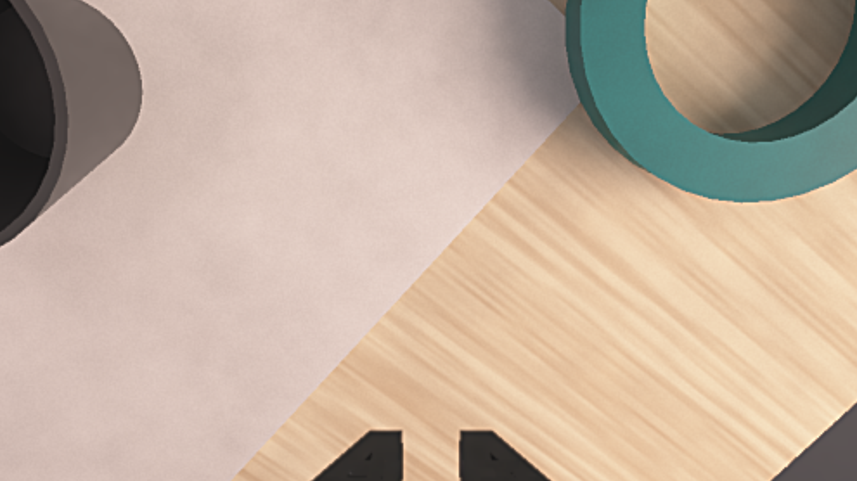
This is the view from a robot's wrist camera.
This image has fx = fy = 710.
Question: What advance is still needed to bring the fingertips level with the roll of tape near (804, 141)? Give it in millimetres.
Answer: Close to 143 millimetres.

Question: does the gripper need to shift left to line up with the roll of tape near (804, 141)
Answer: No

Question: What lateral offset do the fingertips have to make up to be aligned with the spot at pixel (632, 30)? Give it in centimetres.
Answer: 6.0 centimetres to the right or so.

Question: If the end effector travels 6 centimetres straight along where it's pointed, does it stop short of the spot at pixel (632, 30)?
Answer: Yes

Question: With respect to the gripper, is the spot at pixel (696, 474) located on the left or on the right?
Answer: Right, judging by the image.

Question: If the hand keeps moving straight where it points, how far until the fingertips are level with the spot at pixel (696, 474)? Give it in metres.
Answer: Roughly 0.171 metres ahead of the tips.

